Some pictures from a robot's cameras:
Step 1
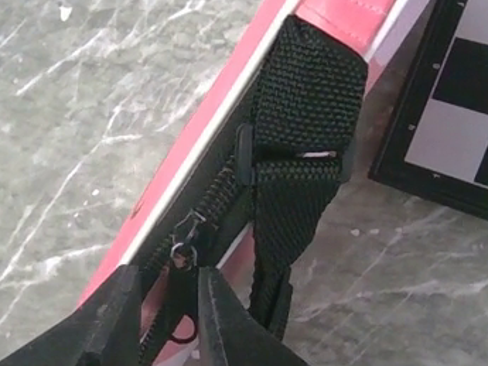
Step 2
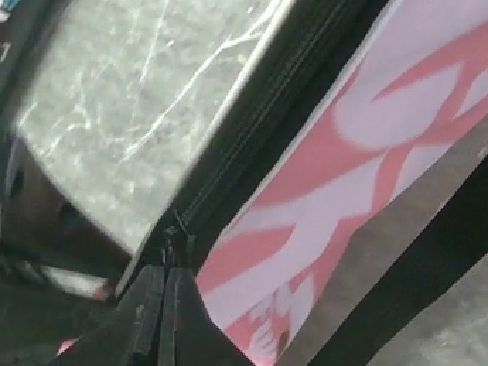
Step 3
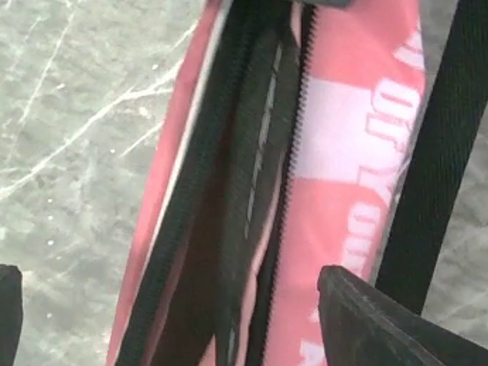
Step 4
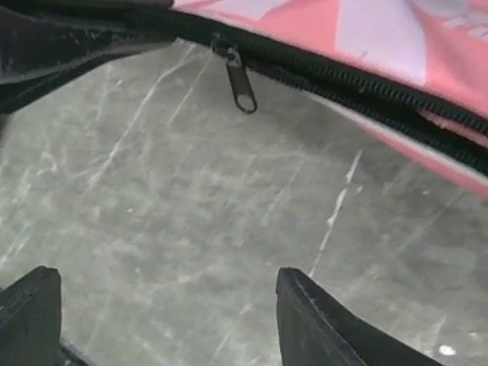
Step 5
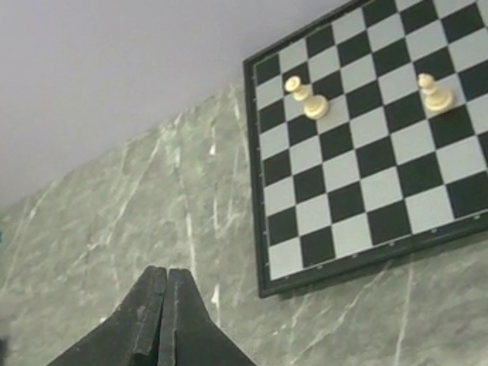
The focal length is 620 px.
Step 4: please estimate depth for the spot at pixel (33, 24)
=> 7.1 inches
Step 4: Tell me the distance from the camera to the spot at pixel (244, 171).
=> 15.6 inches
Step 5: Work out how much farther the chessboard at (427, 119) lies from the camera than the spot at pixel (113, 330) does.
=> 18.9 inches
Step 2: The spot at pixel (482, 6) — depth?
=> 6.6 inches
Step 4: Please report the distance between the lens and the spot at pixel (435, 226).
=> 13.0 inches
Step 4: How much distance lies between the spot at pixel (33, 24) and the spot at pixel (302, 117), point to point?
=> 8.7 inches
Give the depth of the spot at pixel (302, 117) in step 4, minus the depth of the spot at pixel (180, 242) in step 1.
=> 9.1 inches
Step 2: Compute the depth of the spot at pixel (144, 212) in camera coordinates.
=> 16.2 inches
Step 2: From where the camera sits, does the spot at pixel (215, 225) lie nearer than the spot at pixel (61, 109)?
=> Yes
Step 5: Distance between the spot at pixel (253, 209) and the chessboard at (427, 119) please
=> 7.7 inches
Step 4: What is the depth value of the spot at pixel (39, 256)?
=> 19.4 inches
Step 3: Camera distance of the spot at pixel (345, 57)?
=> 6.6 inches
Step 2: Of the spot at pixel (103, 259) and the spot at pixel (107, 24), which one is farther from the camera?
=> The spot at pixel (107, 24)
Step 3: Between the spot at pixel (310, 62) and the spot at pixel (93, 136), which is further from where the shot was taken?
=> The spot at pixel (93, 136)
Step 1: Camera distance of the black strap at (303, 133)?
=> 5.6 inches
